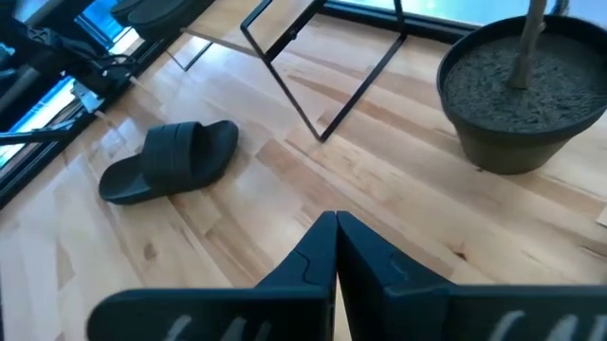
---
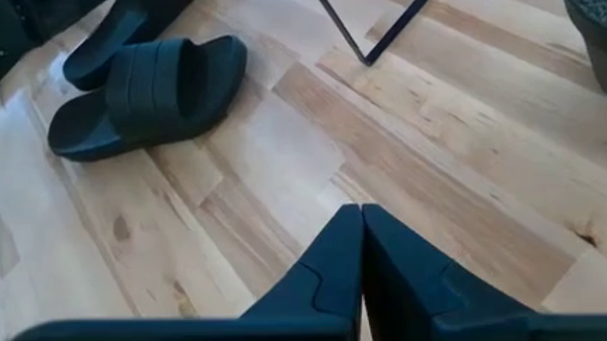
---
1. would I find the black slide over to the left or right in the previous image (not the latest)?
left
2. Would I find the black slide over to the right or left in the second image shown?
left
